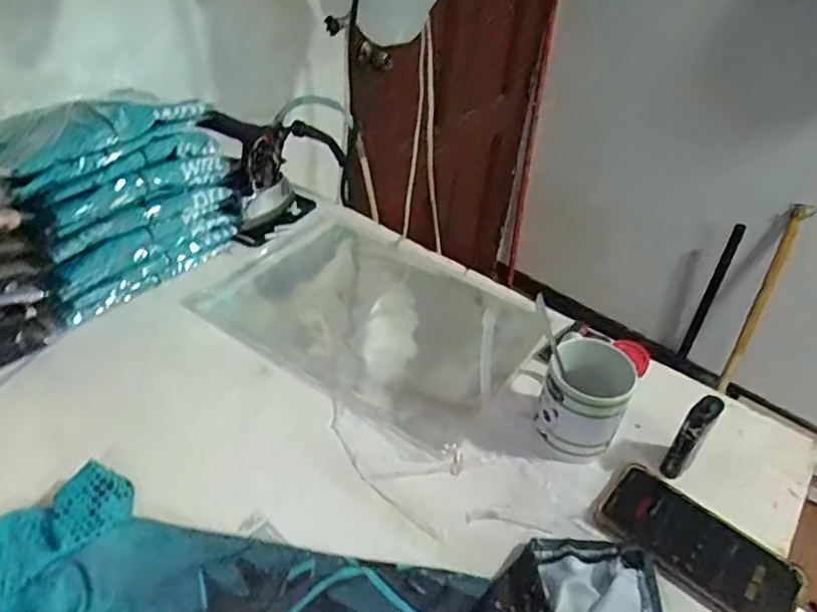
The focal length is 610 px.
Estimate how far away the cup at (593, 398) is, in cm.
60.4
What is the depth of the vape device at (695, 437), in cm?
58.2
